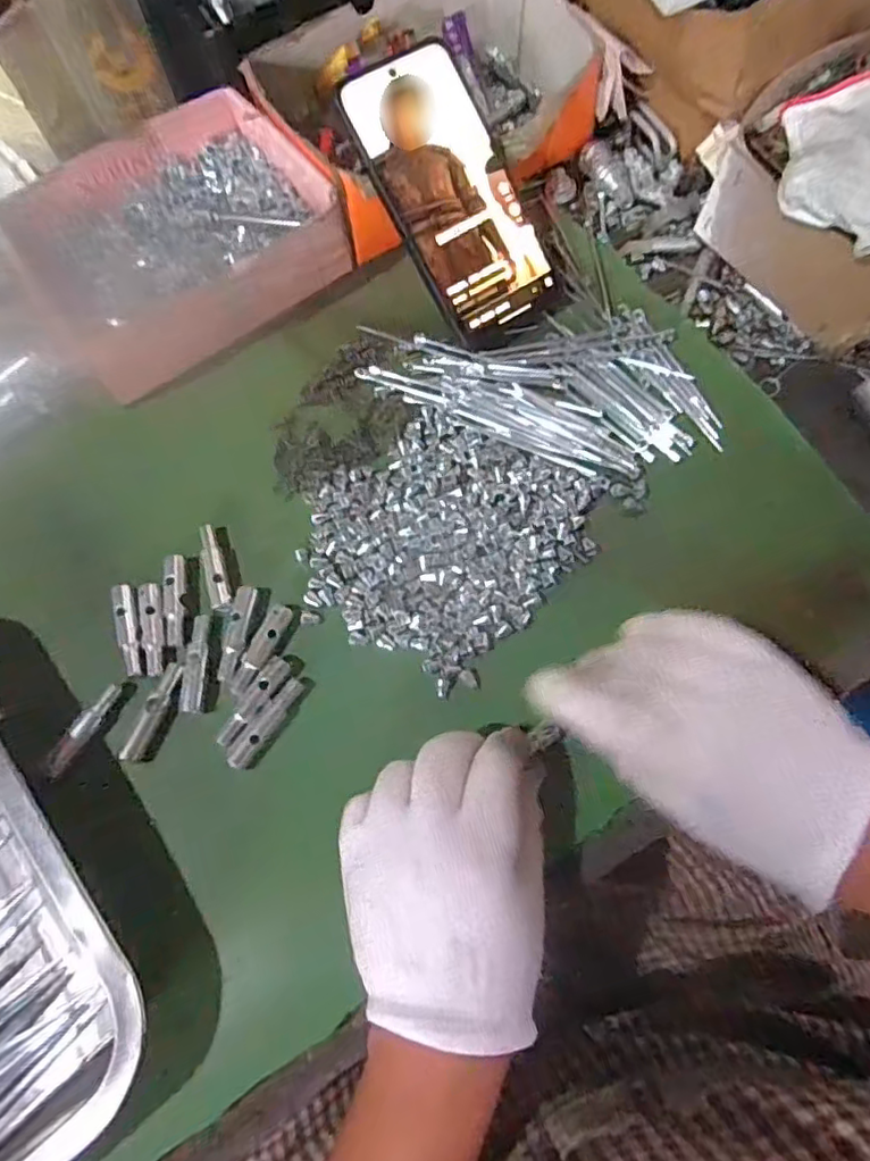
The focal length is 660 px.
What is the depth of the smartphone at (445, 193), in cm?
38.4
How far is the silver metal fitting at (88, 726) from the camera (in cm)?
33.2
